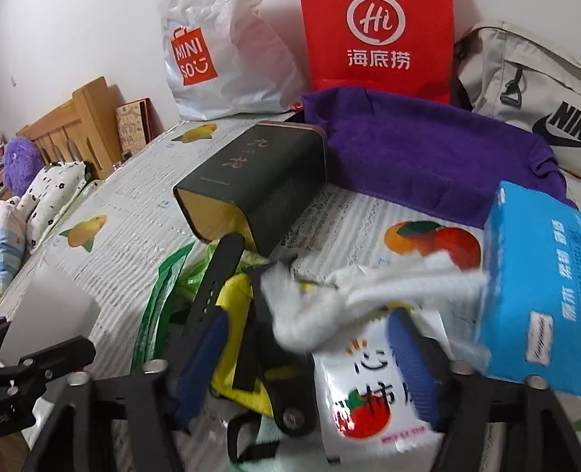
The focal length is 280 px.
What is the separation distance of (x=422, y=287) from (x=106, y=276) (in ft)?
0.875

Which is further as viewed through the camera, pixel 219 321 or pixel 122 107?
pixel 122 107

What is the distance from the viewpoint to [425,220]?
0.737 feet

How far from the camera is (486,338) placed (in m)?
0.106

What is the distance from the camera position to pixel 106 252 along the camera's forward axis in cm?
25.7

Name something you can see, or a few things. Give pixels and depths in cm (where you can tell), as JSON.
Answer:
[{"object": "white tomato-print packet", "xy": [372, 398], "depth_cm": 9.7}, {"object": "wooden headboard", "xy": [75, 128]}, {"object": "blue tissue pack", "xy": [545, 292], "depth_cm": 9.6}, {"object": "black strap", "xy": [217, 284]}, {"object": "purple towel", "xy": [417, 155], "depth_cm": 29.0}, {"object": "white cloth", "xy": [325, 306], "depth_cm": 11.1}]

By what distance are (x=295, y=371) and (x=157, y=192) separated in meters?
0.287

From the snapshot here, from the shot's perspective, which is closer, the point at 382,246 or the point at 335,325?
the point at 335,325

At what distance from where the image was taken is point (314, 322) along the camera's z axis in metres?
0.110

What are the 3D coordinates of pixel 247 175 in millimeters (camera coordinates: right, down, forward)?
(-30, -42, 194)

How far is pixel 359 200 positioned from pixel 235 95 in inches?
11.25

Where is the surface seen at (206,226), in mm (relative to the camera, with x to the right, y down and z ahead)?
(-68, -8, 220)

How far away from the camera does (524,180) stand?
9.21 inches

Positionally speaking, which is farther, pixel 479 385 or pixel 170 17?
pixel 170 17

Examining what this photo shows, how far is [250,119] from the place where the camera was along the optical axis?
17.38 inches

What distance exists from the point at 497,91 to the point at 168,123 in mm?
814

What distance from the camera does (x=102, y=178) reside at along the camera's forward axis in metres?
0.898

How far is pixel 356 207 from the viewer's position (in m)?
0.248
